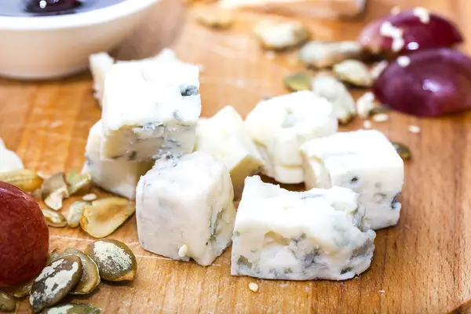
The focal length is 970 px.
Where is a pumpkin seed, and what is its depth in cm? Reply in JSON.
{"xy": [328, 52], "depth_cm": 25.1}
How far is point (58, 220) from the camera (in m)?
0.21
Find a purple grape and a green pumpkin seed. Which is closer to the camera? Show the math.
Purple grape: pixel (411, 33), depth ≈ 25.2 cm
Green pumpkin seed: pixel (113, 260), depth ≈ 19.7 cm
Depths: 19.7 < 25.2
Answer: green pumpkin seed
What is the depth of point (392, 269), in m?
0.20
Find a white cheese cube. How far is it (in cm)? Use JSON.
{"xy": [300, 234], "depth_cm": 19.1}
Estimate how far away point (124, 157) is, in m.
0.20
